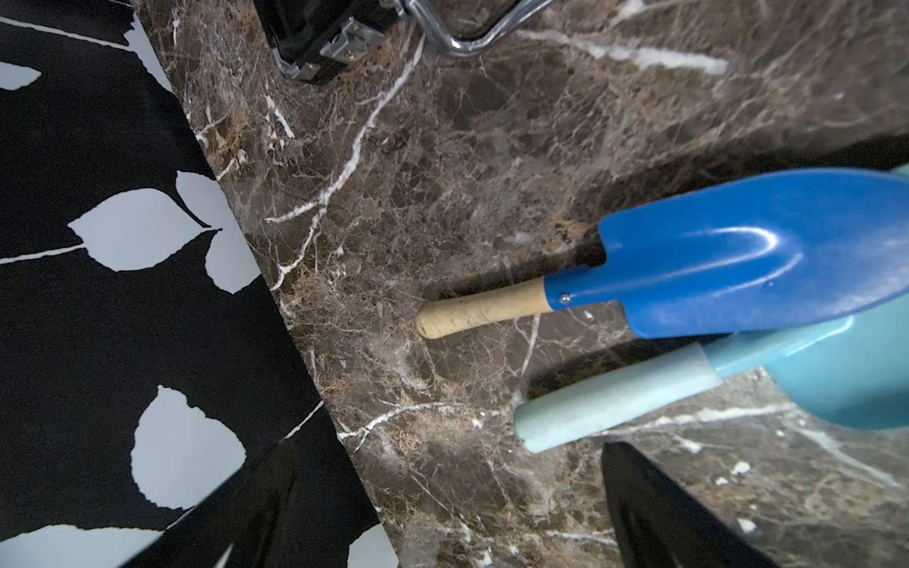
- Determine the axial distance between the fingertips and the blue shovel near 737,256. In millimeters, please. Digits only.
= 46
- What direction, left or right, puts the gripper in line with the blue shovel near 737,256?
= right
- What's the vertical misalignment between the gripper heading and the blue shovel near 737,256, seen in the wrist cam in millimeters?
= 41 up
